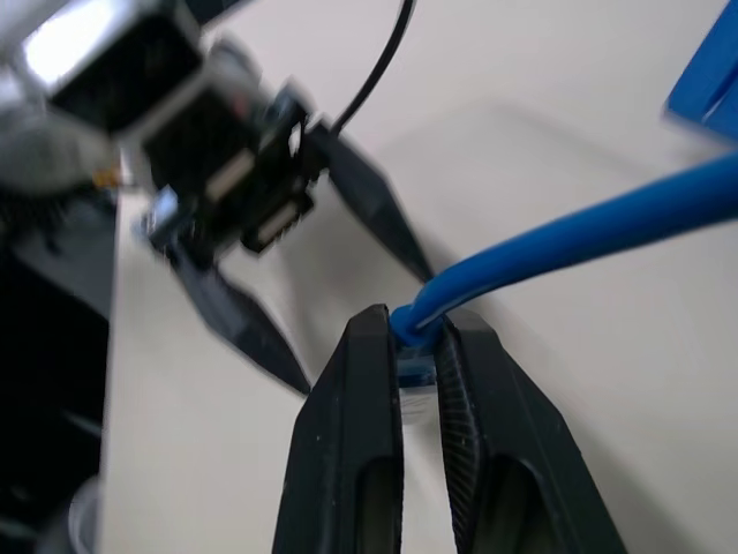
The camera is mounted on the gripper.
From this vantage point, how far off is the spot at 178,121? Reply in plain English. That's 15.0 centimetres.
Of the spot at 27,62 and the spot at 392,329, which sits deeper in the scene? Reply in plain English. Looks like the spot at 27,62.
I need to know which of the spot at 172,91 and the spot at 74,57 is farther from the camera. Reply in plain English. The spot at 172,91 is farther.
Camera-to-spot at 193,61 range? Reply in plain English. Estimated at 13.6 centimetres.
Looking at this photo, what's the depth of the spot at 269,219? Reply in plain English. Maybe 17.3 centimetres.
